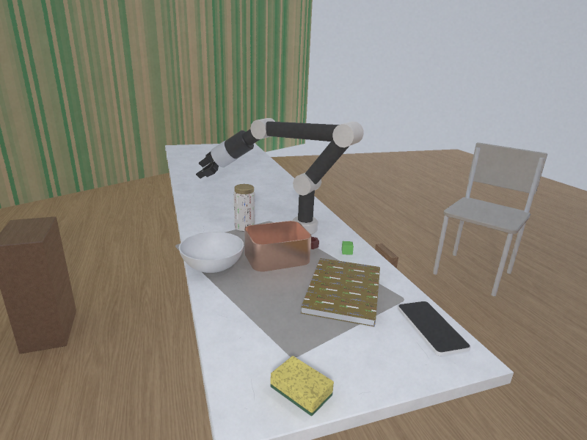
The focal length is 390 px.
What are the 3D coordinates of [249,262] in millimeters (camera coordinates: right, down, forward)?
(-113, 111, 1015)

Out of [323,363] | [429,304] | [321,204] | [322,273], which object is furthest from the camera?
[321,204]

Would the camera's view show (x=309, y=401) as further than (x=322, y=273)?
No

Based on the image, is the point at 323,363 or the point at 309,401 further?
the point at 323,363

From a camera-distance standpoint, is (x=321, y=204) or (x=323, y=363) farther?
(x=321, y=204)

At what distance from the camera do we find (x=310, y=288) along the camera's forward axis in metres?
0.89

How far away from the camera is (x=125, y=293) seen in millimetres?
2327

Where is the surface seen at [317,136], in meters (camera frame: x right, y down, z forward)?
(0.067, -0.234, 1.100)

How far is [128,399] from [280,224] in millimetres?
1118

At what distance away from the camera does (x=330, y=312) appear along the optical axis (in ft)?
2.65

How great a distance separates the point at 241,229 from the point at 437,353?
0.67 meters

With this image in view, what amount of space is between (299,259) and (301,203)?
0.23 meters

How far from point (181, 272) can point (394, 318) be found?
199.6 cm

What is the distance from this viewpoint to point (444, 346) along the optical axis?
738 mm

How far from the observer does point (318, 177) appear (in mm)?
1122

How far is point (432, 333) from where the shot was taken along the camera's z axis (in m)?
0.77

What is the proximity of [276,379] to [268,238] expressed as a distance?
51.0cm

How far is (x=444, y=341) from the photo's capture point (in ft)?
2.46

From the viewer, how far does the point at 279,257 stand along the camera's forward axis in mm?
982

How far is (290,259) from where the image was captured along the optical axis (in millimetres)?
996

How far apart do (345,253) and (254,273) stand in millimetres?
269

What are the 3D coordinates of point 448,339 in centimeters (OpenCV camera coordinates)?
(30.1, 23.1, 75.8)

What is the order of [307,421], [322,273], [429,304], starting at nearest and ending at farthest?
[307,421]
[429,304]
[322,273]
